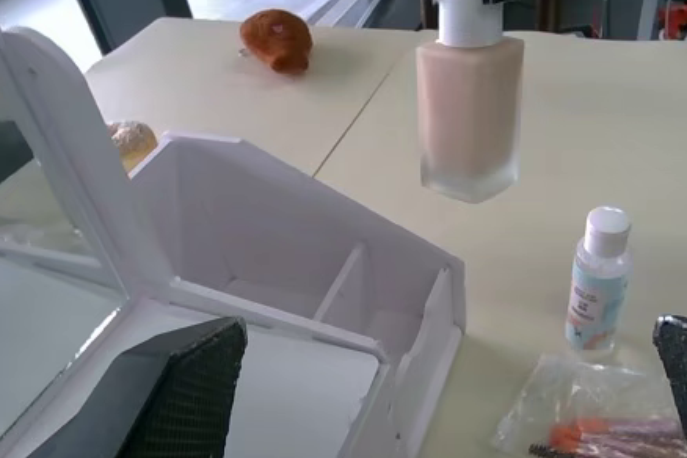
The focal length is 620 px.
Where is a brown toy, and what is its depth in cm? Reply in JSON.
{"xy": [278, 36], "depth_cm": 68.5}
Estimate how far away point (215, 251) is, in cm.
39.5
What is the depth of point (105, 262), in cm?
26.2
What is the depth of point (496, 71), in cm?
23.7
